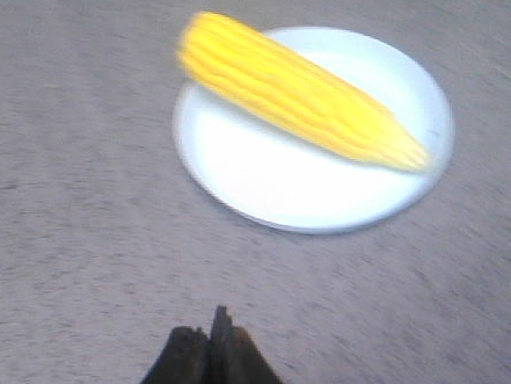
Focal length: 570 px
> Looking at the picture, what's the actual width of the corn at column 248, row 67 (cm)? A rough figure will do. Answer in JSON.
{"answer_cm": 5}
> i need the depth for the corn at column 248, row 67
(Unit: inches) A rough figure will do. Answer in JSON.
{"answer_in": 15}
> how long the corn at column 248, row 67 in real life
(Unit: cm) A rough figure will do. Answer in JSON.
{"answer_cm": 19}
